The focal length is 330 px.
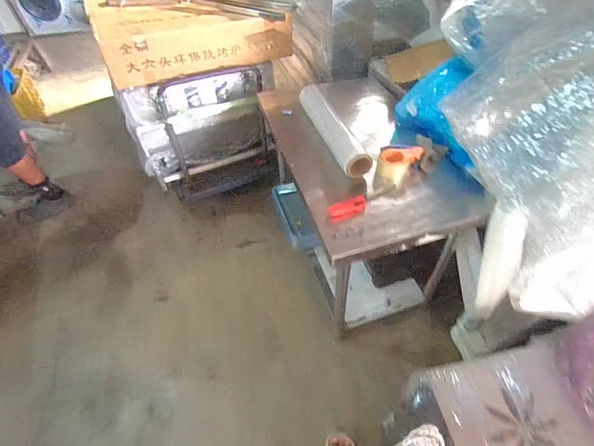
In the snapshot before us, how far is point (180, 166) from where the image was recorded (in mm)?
1922

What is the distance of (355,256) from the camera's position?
3.155 feet

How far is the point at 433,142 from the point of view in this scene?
3.956 feet

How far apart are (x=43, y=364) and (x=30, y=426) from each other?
0.244 metres

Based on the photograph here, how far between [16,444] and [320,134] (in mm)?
1669

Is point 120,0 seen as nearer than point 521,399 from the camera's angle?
No

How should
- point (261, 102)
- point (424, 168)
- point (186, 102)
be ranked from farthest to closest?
point (186, 102) → point (261, 102) → point (424, 168)

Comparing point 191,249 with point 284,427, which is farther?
point 191,249

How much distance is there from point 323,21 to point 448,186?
1077 mm

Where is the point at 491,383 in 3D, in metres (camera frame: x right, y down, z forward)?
(0.570, 0.469, 0.924)

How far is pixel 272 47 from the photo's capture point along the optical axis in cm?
169.3

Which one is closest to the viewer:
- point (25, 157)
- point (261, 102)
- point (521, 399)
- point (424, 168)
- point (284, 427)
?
point (521, 399)

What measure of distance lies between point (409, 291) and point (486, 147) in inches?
33.80

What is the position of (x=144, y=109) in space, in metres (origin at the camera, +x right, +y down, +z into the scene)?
(-0.712, -0.539, 1.655)

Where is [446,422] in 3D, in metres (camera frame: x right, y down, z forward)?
(0.406, 0.538, 0.866)

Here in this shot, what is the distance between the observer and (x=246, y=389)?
1.411 m

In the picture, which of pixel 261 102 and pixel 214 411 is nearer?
pixel 214 411

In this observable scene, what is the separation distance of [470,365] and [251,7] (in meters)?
1.851

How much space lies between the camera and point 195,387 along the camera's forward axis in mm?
1428

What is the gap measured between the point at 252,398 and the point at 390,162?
108.8cm

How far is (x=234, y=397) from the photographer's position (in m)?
1.399

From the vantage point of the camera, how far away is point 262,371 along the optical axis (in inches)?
56.66

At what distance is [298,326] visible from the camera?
5.030 feet
